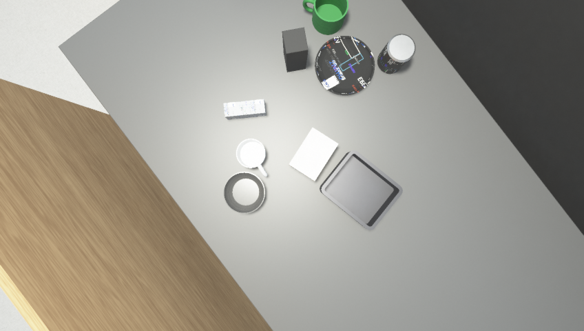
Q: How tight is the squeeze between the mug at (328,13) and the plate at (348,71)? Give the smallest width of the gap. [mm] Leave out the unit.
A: 13
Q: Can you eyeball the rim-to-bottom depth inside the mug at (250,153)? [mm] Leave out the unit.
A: 48
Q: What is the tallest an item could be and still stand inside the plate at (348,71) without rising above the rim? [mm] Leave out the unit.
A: 11
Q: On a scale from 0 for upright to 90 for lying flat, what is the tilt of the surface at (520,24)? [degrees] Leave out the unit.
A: 0
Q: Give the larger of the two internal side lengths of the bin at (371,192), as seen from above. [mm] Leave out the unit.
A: 144
